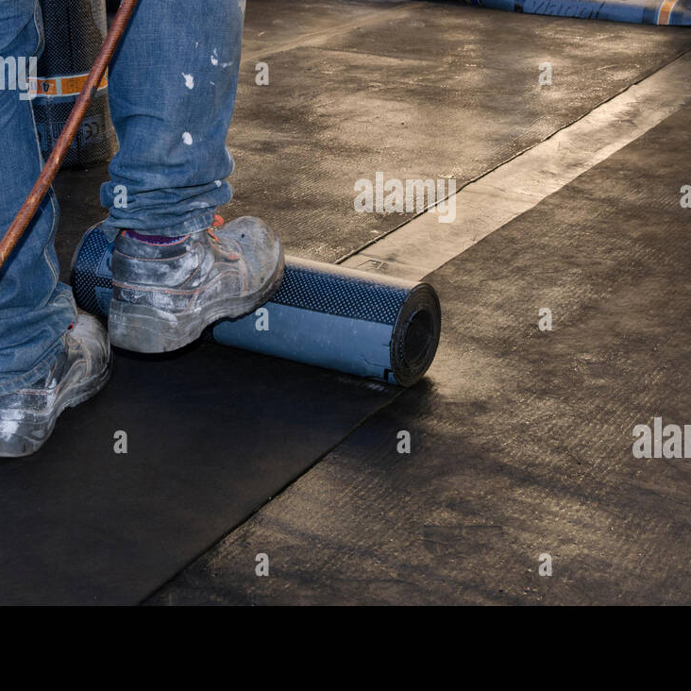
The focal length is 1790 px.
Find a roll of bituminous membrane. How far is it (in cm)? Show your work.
Position in the image: (310, 316)
Edge pixels: (70, 272), (438, 338)
Span in the image = sqrt((438 - 70)^2 + (338 - 272)^2) = 374 px
Actual span: about 56.6 cm
Depth = focal length * actual span / span in the image = 1790 * 56.6 / 374 = 270.9 cm
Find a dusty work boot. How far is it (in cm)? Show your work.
Position in the image: (189, 281)
Edge pixels: (109, 317), (280, 246)
Span in the image = sqrt((280 - 109)^2 + (317 - 246)^2) = 185 px
Actual span: about 26.9 cm
Depth = focal length * actual span / span in the image = 1790 * 26.9 / 185 = 260.3 cm
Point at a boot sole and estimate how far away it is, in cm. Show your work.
Position in the image: (179, 326)
Edge pixels: (110, 338), (277, 292)
Span in the image = sqrt((277 - 110)^2 + (338 - 292)^2) = 173 px
Actual span: about 24.9 cm
Depth = focal length * actual span / span in the image = 1790 * 24.9 / 173 = 257.6 cm
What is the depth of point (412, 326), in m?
2.69
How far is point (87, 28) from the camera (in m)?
3.69
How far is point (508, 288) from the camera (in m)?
3.09
